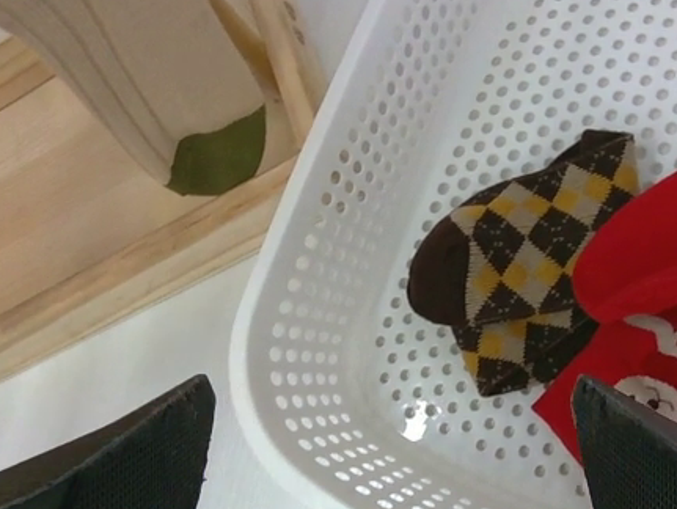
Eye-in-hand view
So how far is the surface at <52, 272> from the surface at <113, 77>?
About 0.233 metres.

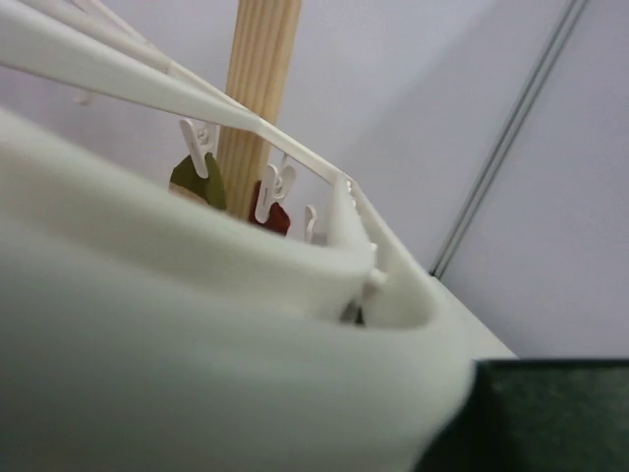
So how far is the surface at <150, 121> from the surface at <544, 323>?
About 0.839 metres.

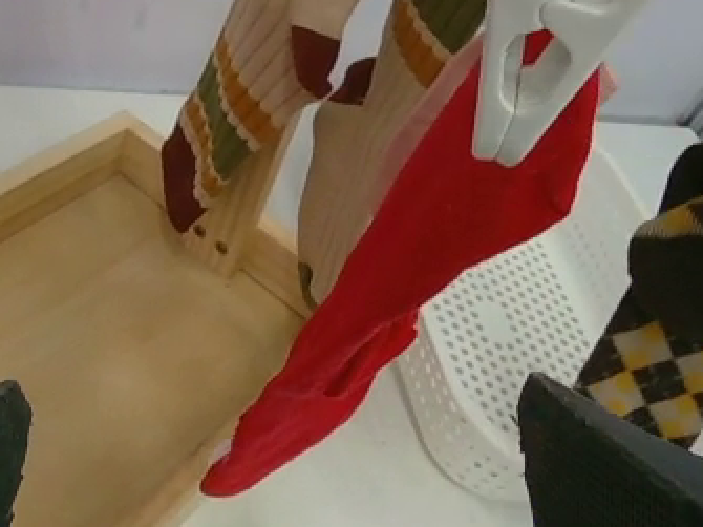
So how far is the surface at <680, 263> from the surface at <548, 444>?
About 0.294 metres.

